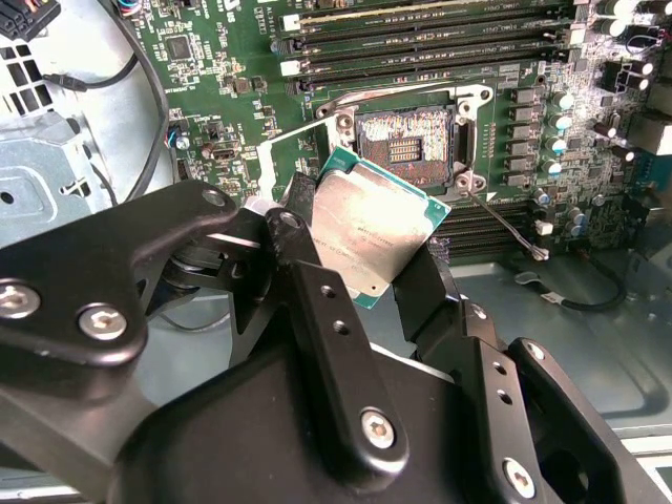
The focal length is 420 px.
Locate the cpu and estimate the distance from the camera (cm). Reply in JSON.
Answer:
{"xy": [373, 225], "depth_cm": 14.3}

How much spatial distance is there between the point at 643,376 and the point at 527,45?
0.185 metres

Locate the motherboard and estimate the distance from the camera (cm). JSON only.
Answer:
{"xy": [211, 85], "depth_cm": 23.6}

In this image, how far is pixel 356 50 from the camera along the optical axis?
0.736ft

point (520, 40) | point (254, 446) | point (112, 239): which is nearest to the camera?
point (254, 446)

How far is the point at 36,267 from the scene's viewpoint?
6.6 cm

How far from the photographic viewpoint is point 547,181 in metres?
0.269

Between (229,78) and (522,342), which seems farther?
(229,78)

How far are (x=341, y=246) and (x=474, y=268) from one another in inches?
7.26

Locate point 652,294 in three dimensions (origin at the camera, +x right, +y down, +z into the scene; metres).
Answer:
(0.189, 0.027, 0.244)

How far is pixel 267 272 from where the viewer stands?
4.40 inches

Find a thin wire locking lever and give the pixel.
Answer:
[504,223]

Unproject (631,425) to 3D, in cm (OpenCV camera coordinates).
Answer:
(13.8, 8.2, 19.1)

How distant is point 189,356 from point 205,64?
0.565 feet

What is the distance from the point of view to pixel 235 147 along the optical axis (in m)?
0.254

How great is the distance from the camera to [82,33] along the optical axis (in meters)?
0.228

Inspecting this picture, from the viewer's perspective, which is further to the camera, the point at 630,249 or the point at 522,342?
the point at 630,249

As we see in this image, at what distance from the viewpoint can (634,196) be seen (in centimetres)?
26.8

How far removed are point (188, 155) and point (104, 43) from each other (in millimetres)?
74

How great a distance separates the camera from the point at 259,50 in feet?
0.743
